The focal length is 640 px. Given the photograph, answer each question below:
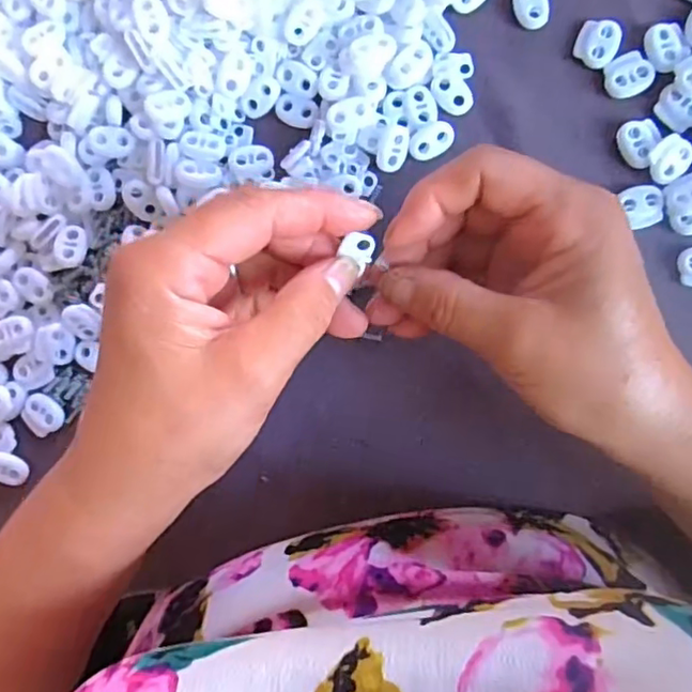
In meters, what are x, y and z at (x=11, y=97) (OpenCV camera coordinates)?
(-0.173, -0.129, 0.333)

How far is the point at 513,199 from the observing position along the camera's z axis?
214 millimetres

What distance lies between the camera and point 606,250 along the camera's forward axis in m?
0.209

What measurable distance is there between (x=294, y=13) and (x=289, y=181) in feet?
0.254

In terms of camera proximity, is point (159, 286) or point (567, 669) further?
point (159, 286)

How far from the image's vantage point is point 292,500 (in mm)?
331

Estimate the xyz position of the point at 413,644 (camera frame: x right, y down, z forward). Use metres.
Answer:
(0.019, 0.085, 0.183)

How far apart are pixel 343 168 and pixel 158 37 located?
0.107m

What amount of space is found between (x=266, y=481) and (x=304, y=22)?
0.226m

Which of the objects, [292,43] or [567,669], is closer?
[567,669]

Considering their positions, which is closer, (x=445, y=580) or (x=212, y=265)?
(x=212, y=265)

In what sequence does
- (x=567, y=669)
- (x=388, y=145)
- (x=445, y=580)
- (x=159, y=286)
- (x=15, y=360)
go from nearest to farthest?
(x=567, y=669) < (x=159, y=286) < (x=445, y=580) < (x=388, y=145) < (x=15, y=360)

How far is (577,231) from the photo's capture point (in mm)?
208

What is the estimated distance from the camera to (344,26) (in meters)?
0.308

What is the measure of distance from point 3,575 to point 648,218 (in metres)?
0.306

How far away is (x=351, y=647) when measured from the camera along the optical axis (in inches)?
7.29

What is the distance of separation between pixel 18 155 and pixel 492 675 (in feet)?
1.058

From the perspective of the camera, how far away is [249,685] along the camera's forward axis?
0.184 metres

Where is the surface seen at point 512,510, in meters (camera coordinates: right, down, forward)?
(0.079, 0.078, 0.301)

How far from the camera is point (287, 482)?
0.330 meters

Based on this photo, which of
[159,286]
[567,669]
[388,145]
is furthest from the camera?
[388,145]

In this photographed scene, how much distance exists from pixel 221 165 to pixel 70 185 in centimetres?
7.7

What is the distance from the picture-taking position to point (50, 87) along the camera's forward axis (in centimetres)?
32.2
